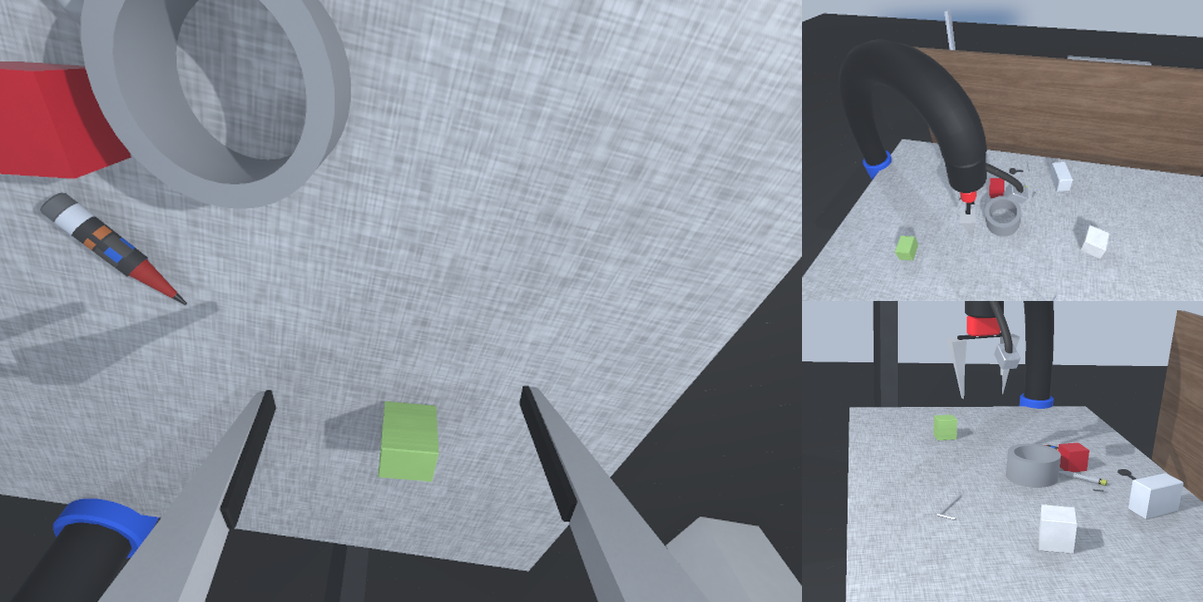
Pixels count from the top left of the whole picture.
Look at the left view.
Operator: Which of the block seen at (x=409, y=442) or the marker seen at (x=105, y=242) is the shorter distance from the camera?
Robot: The marker
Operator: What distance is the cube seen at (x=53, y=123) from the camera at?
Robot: 17.1 cm
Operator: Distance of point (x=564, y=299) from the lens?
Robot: 26.3 cm
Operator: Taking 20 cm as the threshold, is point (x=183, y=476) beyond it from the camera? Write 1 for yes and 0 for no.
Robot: 1
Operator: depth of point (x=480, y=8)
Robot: 18.0 cm
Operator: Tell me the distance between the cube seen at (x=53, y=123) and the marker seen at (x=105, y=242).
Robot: 8.0 cm
